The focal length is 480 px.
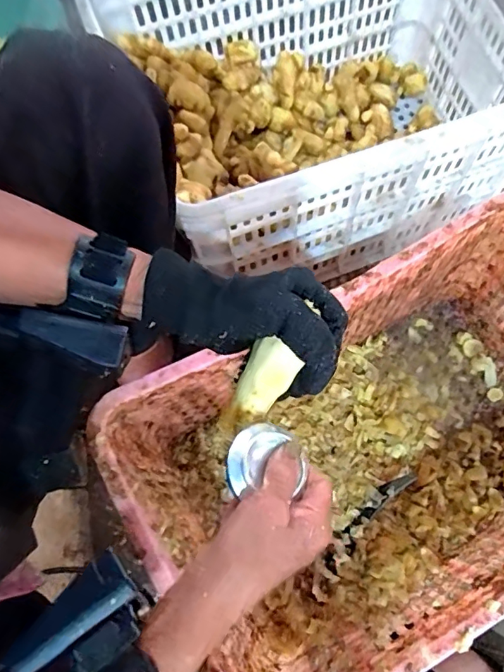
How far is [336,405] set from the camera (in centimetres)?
67.5

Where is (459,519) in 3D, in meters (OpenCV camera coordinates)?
(0.288, 0.256, 0.620)

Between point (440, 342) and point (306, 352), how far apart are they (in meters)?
0.47

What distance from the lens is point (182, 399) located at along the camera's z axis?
539 millimetres

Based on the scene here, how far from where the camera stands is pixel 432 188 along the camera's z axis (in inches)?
25.84

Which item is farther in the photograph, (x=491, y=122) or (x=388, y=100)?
(x=388, y=100)

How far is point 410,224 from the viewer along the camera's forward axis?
2.393ft

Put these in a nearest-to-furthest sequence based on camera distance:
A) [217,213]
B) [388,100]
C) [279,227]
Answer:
[217,213], [279,227], [388,100]

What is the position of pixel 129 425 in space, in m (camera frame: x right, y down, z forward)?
(-0.125, 0.097, 0.519)

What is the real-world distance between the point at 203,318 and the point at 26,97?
7.57 inches

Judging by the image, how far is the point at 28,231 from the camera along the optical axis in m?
0.34

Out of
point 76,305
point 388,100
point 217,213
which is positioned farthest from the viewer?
point 388,100

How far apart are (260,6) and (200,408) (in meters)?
0.56

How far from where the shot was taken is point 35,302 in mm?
362

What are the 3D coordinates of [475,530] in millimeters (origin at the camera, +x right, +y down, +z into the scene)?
(310, 270, 615)

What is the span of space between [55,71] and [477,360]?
618mm

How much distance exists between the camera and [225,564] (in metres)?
0.27

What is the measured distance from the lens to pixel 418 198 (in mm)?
675

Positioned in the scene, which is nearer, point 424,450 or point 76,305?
point 76,305

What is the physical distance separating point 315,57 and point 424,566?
0.78 metres

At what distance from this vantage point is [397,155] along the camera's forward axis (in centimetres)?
54.2

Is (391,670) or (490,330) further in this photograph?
(490,330)

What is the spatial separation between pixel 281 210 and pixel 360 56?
43.9 centimetres
